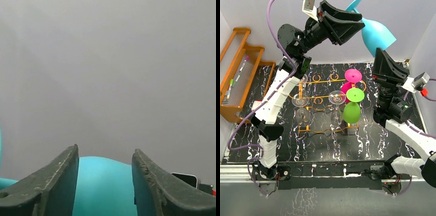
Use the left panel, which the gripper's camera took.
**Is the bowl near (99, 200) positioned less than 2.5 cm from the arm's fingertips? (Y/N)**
N

